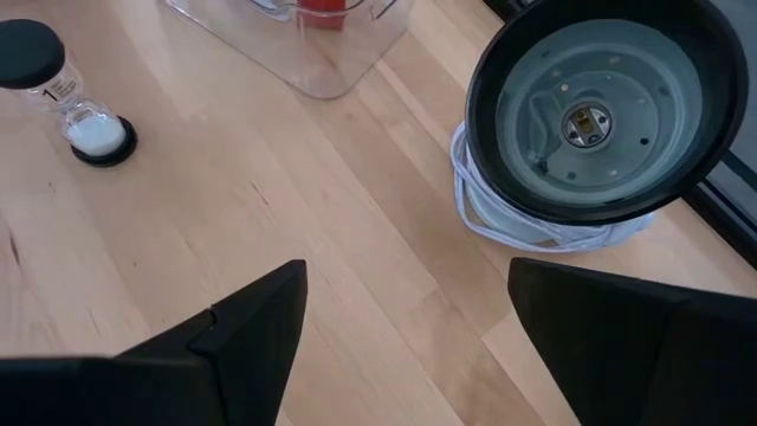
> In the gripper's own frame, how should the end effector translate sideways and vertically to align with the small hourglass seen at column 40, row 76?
Left 20.4 centimetres, up 5.3 centimetres
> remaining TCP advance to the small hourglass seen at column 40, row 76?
13.5 centimetres
